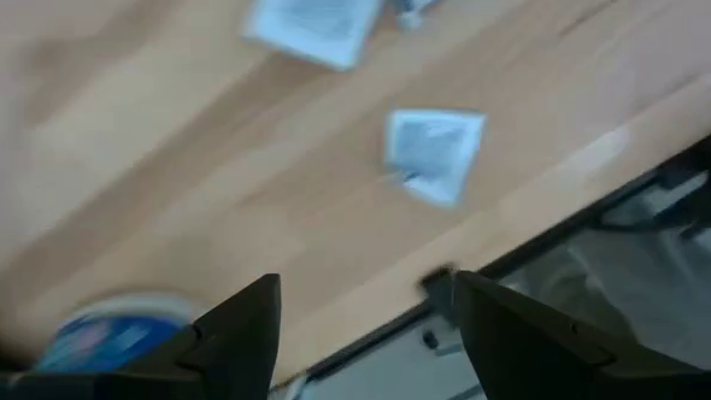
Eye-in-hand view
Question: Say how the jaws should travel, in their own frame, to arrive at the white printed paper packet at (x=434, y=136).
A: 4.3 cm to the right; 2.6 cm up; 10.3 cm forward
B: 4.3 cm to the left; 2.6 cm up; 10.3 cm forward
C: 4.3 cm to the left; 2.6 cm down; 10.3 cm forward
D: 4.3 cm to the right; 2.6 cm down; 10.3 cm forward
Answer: A

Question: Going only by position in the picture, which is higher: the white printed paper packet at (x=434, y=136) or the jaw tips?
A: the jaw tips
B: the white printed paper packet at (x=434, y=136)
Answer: B

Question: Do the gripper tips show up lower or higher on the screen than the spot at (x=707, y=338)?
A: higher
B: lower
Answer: A

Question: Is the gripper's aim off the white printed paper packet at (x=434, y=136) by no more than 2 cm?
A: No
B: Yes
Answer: A

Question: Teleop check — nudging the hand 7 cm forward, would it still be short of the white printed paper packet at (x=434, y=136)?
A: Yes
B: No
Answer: A

